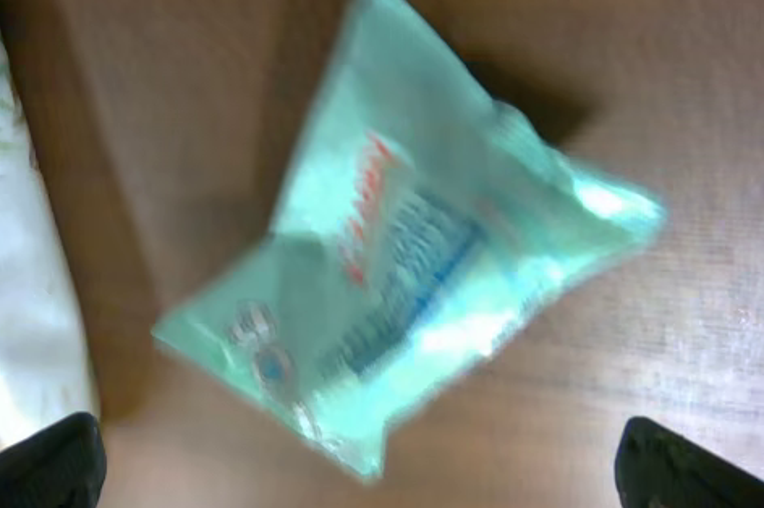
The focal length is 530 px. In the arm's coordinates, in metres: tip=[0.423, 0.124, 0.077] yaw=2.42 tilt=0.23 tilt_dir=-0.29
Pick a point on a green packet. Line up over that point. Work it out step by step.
Green packet: pixel (444, 225)
Where the gripper would land: (391, 318)
Gap right in the image ~ 0.010 m
Gap up in the image ~ 0.023 m
Image right, in the arm's axes = (cos(yaw), sin(yaw)) = (cos(2.42), sin(2.42)) = (-0.751, 0.661)
Image up, in the arm's axes = (-sin(yaw), cos(yaw)) = (-0.661, -0.751)
Move = gap right * image right + gap up * image up = 0.010 * (-0.751, 0.661) + 0.023 * (-0.661, -0.751) = (-0.023, -0.011) m
Target = tip + move = (0.423, 0.124) + (-0.023, -0.011) = (0.400, 0.113) m
Distance to move = sqrt((-0.023)**2 + (-0.011)**2) = 0.025 m
Lined up before the move (within 0.02 m)? 0.025 >= 0.02, so no
